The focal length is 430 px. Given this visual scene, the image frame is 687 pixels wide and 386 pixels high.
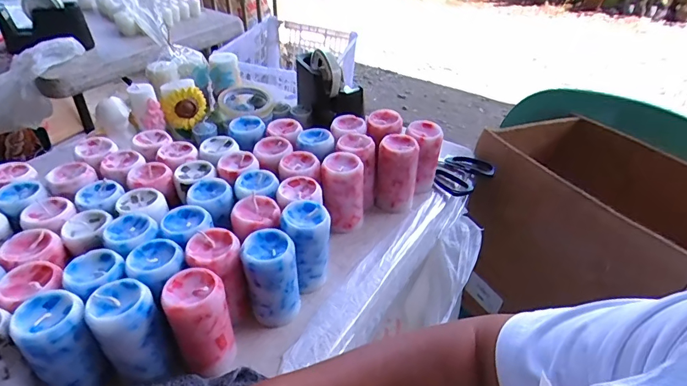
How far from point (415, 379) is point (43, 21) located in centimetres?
118.5

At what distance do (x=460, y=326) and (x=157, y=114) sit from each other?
55.1 centimetres

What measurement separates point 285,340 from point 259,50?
116.8 cm

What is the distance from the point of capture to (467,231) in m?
0.625

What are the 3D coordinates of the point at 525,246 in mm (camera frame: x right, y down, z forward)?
(281, 82, 667)

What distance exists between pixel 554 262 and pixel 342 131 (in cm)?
37.6

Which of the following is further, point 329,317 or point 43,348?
point 329,317

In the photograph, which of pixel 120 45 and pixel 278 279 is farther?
pixel 120 45

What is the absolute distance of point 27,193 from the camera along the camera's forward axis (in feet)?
1.573

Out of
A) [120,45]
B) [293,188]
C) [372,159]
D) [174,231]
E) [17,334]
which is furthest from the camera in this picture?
[120,45]

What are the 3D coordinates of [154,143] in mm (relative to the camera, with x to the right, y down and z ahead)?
(-245, -64, 560)

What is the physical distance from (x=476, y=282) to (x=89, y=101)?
1.569 meters

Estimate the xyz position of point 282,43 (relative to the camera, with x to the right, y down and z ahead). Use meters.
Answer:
(-0.210, -0.512, 1.483)

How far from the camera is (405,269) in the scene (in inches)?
21.41

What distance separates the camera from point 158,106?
26.45 inches

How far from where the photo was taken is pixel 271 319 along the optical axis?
0.436 m

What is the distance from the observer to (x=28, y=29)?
3.442 ft

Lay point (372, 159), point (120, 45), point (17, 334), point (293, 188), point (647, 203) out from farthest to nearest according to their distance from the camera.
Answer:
point (120, 45), point (647, 203), point (372, 159), point (293, 188), point (17, 334)

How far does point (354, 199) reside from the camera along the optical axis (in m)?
0.536

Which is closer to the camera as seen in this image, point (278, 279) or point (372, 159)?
point (278, 279)

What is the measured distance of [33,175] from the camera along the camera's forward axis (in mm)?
511

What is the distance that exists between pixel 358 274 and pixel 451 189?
21.1cm

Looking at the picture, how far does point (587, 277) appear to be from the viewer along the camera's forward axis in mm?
627
